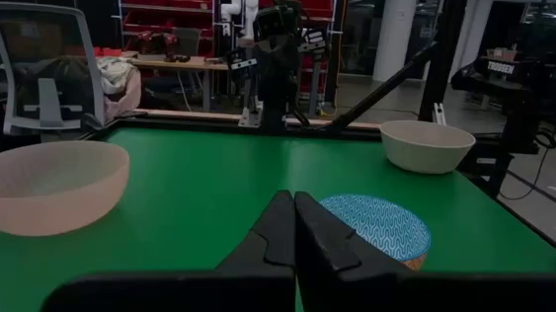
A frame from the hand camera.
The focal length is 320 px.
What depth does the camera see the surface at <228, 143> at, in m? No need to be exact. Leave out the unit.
0.7
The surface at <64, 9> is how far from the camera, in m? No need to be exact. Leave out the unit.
1.6
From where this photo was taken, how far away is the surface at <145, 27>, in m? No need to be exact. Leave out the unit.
3.4
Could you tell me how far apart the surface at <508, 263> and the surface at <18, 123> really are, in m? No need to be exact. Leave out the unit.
2.2
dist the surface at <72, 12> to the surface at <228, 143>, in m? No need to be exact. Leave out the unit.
1.5
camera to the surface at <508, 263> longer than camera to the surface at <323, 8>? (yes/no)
No
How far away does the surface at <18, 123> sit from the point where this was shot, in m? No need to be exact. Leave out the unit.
1.7
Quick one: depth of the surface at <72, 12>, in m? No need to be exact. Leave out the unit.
1.6
